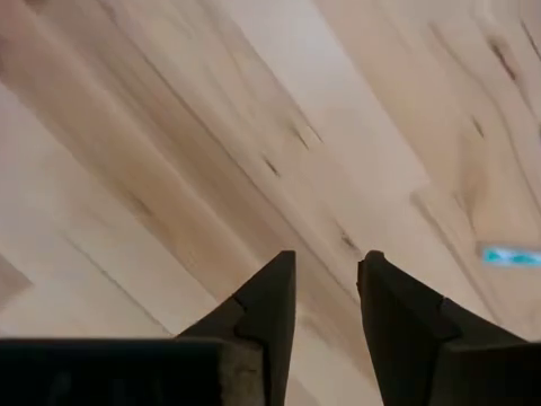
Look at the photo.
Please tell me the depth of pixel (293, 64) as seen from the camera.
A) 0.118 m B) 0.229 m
B) 0.229 m
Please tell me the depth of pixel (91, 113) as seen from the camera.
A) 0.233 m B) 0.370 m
A) 0.233 m
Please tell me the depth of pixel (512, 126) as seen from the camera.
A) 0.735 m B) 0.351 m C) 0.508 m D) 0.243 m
D) 0.243 m
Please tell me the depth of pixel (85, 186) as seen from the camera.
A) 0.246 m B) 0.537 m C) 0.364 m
A) 0.246 m
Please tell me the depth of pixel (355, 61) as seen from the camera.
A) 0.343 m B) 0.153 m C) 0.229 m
C) 0.229 m
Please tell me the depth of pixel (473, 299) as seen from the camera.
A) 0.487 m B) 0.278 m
B) 0.278 m
